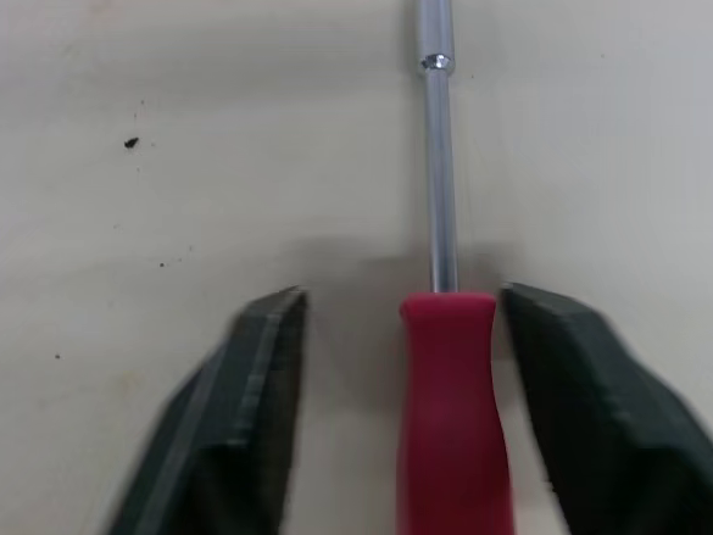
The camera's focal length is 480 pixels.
**If I'm looking through this camera, how far away is pixel column 460, row 241? [cm] Digits only.**
10.4

**Need to know if the screwdriver at column 450, row 395 is further from the camera than pixel column 244, row 223. Reply YES or NO.**
NO.

**Depth to pixel column 109, row 234, please. [cm] Digits only.**
11.0

**Looking at this photo, what's the depth of pixel column 423, row 131? [cm] Digits only.**
11.2

**Depth reading at pixel column 346, row 18? [cm] Digits only.**
12.0

**Quick check: how far is the screwdriver at column 450, row 395 from pixel column 512, row 266? [cm] Digits only.**
3.2

**How far does the camera sit from pixel column 512, row 266? [cm] Digits only.**
10.2

